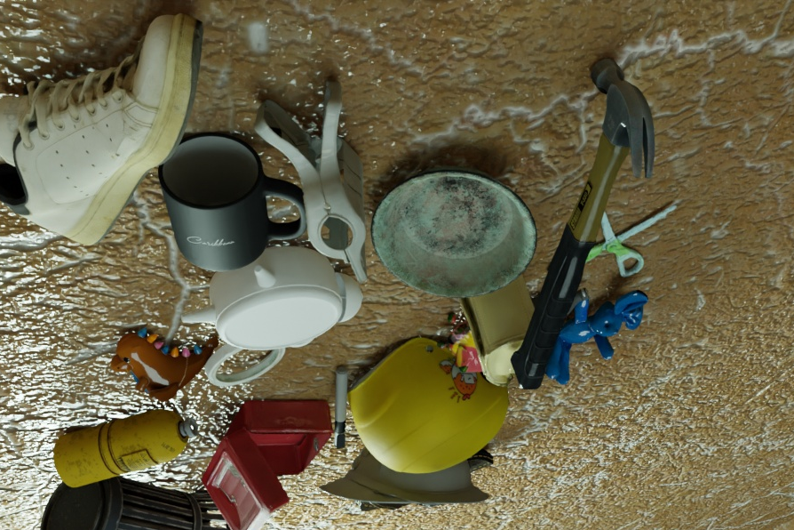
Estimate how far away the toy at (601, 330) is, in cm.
107.5
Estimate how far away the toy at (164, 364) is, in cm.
90.0
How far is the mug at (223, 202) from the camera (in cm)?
67.9
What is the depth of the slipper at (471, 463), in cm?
145.9
